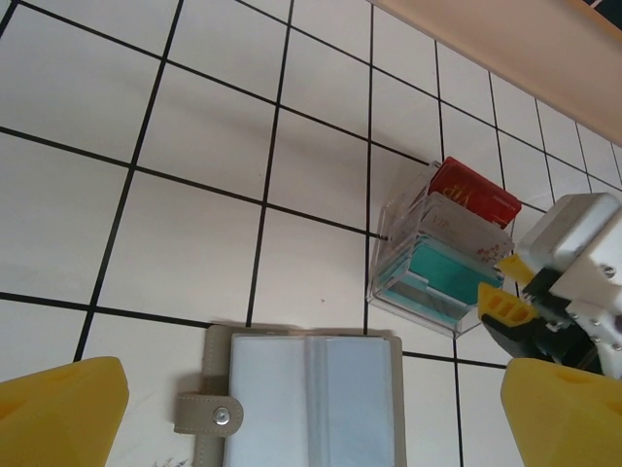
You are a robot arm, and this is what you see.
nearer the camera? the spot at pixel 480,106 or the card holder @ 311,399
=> card holder @ 311,399
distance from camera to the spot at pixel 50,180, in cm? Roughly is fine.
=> 24
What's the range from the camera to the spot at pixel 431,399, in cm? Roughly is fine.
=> 32
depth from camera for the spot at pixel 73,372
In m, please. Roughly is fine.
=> 0.08
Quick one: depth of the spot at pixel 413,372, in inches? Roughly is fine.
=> 13
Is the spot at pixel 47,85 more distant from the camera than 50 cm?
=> no
